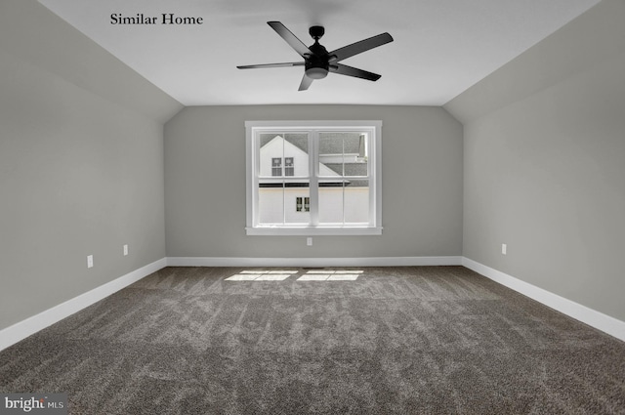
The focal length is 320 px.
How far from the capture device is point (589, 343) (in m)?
2.44

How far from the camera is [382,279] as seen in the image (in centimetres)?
427

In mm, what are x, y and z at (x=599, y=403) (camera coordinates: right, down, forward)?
(1566, 1073, 1749)

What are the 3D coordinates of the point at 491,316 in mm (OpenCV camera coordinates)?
(1671, 1020, 2984)

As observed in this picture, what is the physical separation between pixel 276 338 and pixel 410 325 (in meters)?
1.17

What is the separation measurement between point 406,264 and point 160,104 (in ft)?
14.1

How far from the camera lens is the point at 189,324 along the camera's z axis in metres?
2.83

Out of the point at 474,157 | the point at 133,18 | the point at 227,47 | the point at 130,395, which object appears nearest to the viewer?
the point at 130,395

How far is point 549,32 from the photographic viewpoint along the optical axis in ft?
8.77

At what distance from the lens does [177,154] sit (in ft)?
16.3

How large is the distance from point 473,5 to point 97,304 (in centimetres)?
438

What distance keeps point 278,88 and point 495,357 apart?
3608 mm

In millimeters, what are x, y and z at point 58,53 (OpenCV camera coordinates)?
(-2145, -1301, 2699)

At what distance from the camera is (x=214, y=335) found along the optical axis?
2602 millimetres

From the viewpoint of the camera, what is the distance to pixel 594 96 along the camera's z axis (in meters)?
2.76

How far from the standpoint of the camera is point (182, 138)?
4953mm

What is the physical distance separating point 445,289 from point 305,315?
1844 mm

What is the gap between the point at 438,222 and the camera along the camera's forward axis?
500 centimetres

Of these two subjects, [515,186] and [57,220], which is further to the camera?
[515,186]

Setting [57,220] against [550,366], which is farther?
[57,220]

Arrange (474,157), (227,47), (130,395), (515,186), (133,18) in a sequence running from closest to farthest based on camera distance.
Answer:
1. (130,395)
2. (133,18)
3. (227,47)
4. (515,186)
5. (474,157)

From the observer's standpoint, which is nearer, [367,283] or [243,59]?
[243,59]

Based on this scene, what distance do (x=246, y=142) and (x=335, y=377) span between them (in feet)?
12.4
